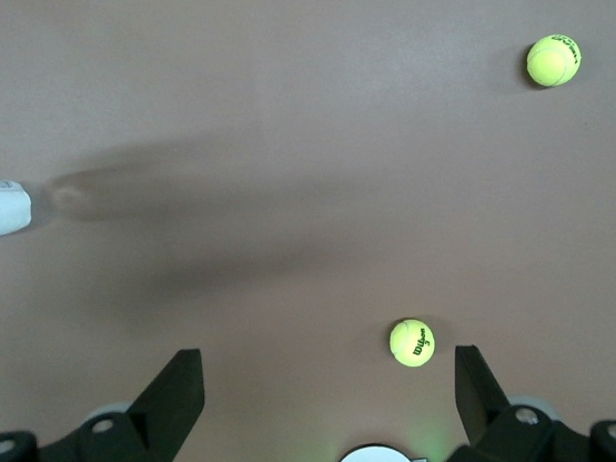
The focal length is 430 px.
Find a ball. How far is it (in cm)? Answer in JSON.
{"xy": [553, 57], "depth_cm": 56.2}
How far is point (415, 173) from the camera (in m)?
0.642
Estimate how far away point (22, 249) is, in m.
0.660
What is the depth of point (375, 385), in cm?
71.3
